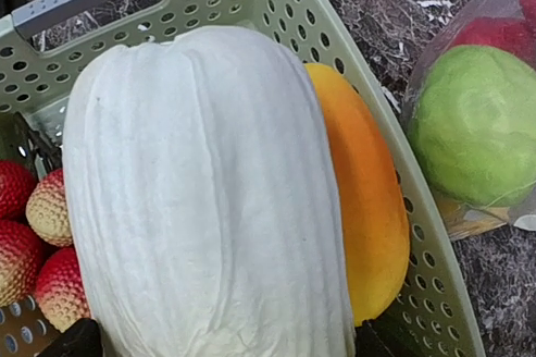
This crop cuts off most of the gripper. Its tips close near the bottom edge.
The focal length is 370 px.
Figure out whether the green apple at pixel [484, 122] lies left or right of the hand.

right

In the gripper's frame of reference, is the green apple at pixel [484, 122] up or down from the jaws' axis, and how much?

up by 4.4 cm

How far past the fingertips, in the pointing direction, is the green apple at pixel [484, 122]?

5.7 cm

